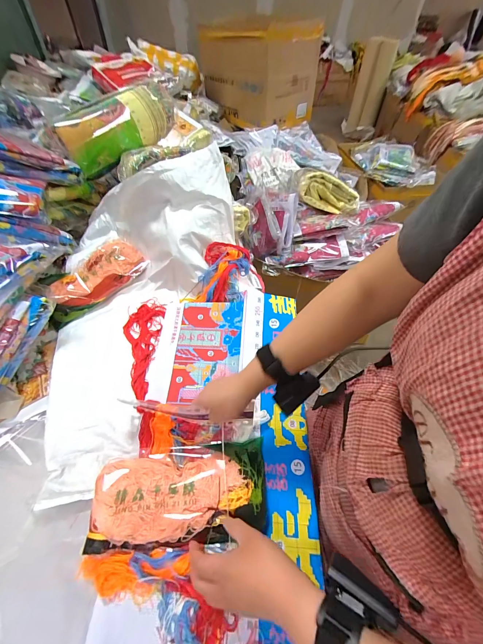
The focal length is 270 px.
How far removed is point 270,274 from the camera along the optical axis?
1.126m

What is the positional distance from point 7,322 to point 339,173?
185.8 centimetres

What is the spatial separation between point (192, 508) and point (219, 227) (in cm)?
60.7

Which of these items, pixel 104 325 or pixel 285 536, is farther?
pixel 104 325

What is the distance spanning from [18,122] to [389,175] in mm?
1897

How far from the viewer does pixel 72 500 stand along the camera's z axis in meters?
0.430

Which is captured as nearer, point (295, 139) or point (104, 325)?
point (104, 325)

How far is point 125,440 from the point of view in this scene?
1.652ft

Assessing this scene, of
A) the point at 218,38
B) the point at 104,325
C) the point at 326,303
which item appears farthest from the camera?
the point at 218,38

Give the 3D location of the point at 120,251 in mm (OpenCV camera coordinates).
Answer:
(-316, -184, 719)

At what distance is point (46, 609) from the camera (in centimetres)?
36.8

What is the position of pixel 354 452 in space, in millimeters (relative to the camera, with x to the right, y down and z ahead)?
(122, 140, 295)

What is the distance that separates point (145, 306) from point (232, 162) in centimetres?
45.7

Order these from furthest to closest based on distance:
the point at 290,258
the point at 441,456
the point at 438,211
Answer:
the point at 290,258
the point at 438,211
the point at 441,456

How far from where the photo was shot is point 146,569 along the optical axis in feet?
1.249

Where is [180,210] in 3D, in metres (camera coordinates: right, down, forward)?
(-0.154, -0.279, 0.689)

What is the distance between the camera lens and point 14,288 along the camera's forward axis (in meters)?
0.549

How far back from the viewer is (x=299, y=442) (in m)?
0.503

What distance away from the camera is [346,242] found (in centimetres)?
111.5

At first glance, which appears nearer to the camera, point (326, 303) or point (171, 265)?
point (326, 303)

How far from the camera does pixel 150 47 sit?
4.549 feet

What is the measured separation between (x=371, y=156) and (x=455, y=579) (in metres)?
2.014

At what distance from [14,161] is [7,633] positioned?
81.5 cm
